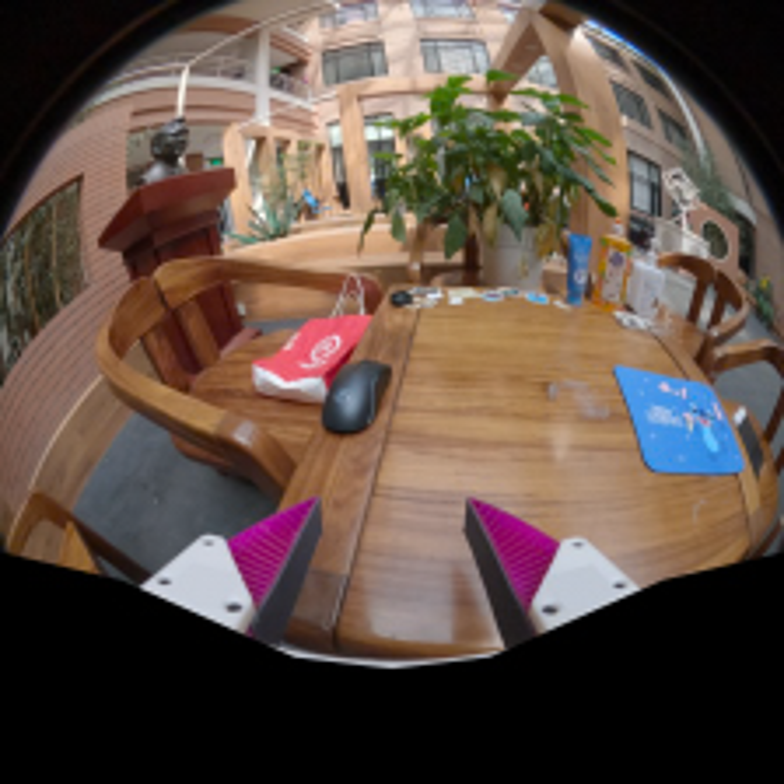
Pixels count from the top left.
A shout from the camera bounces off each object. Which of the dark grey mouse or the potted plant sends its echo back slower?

The potted plant.

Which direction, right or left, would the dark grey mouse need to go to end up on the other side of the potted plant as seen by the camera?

Right.

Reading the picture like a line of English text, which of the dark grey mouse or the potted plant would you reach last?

The potted plant.

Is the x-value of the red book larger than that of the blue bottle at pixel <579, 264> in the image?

No.

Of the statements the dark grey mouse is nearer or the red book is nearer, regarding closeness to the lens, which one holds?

The dark grey mouse is nearer.

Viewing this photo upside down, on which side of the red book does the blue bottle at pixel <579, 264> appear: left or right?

Left.

